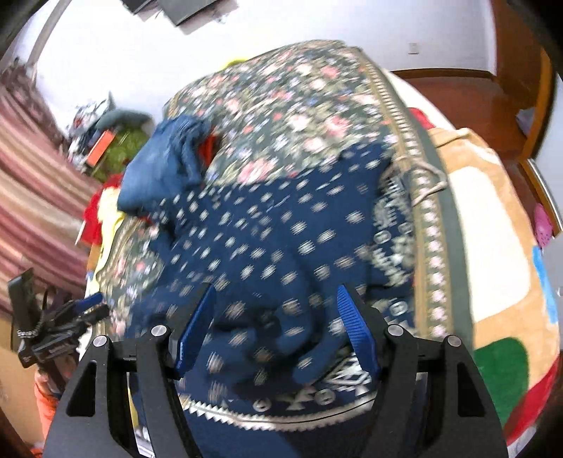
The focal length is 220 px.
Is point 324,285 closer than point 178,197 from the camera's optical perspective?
Yes

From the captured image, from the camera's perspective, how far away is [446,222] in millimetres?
181

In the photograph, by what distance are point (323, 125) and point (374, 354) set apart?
347 millimetres

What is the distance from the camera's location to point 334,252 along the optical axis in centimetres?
17.6

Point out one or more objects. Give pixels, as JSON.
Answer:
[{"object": "tan blanket", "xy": [493, 225]}]

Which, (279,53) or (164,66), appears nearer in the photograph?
(279,53)

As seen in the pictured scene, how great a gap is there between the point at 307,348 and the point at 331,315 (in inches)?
1.24

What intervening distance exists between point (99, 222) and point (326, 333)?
77.5 cm

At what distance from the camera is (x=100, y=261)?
0.438 meters

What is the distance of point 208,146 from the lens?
42.4cm

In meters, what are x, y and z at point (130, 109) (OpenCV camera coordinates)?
(-1.139, -0.971, 1.217)

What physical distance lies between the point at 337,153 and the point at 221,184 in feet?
0.631

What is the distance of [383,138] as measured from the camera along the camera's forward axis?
27.3 cm

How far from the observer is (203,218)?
11.47 inches

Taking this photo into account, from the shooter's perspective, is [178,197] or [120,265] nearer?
[178,197]

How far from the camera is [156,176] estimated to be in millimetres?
369

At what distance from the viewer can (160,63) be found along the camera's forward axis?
95.6 centimetres

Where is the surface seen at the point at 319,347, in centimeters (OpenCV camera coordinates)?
(3.1, 8.2, 13.9)
